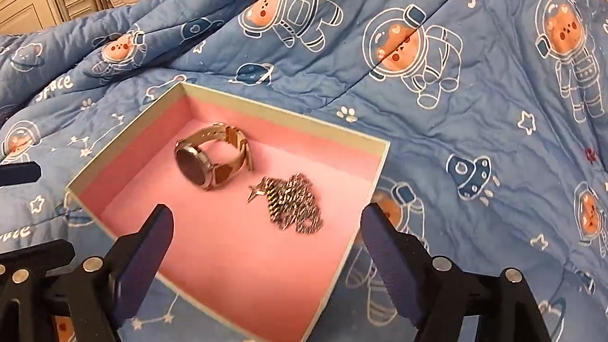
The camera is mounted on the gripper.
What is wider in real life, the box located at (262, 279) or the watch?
The box.
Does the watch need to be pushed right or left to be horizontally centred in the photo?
Right.
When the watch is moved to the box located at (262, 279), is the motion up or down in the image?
Down.
